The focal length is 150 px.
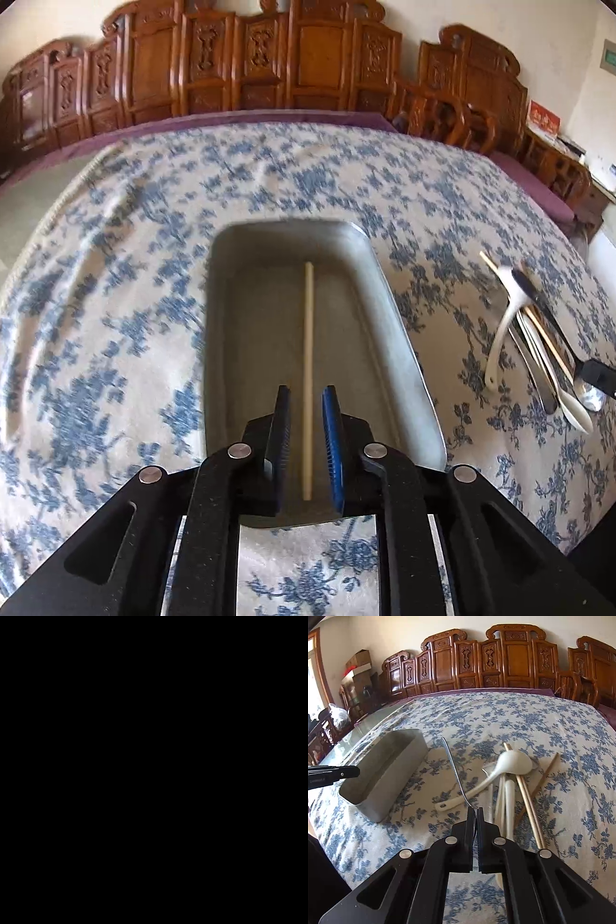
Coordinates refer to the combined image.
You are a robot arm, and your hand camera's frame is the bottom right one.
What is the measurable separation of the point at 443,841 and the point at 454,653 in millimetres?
1526

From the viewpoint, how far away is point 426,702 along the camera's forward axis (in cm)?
67.6

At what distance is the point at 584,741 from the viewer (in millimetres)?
260

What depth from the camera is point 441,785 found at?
246mm

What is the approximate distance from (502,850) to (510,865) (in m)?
0.012

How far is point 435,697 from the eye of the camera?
28.15 inches

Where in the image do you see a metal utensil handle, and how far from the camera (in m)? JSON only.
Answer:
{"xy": [455, 770], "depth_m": 0.265}

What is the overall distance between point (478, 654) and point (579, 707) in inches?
40.91

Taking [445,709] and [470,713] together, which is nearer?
[470,713]

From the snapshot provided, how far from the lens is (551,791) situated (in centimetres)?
19.3

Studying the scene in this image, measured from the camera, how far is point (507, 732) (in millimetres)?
331

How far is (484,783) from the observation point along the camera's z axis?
0.221m

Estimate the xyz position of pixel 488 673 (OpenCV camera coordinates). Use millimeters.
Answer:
(215, -862, 1074)

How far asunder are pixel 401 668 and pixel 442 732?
1640 mm

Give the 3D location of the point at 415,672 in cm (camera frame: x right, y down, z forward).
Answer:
(-54.4, -109.6, 131.5)

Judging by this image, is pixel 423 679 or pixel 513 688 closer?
pixel 513 688

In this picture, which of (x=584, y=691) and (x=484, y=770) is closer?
(x=484, y=770)

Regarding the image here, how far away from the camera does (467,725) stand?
383mm
